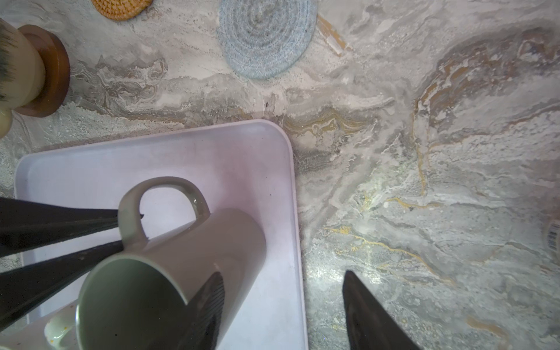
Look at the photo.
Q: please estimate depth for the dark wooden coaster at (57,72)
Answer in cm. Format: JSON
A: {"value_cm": 24.8}
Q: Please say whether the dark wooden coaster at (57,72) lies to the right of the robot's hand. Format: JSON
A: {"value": false}
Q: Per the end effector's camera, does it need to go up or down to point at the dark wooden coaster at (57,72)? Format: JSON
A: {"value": "up"}
